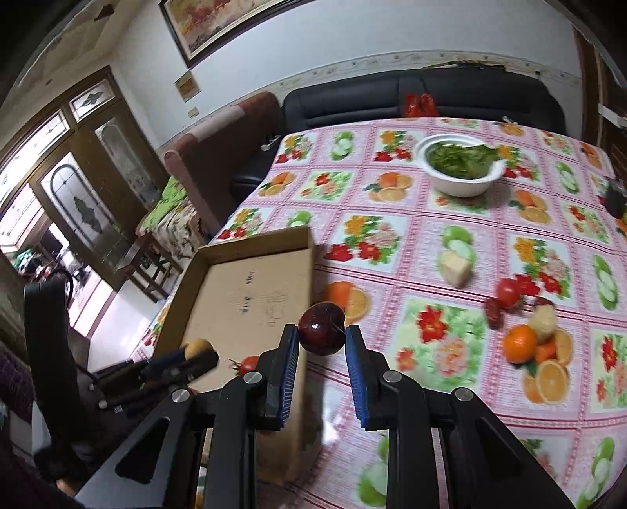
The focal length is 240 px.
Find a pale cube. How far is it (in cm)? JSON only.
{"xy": [455, 270], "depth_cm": 22.1}
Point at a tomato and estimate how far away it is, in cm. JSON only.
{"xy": [508, 292], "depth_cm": 18.4}
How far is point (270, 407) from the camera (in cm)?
6.8
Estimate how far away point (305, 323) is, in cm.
12.9
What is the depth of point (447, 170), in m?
0.297
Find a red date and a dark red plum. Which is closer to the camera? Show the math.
Red date: pixel (495, 314), depth: about 18.5 cm
Dark red plum: pixel (321, 330), depth: about 12.5 cm
Compare the depths: 12.5 < 18.5
Answer: dark red plum
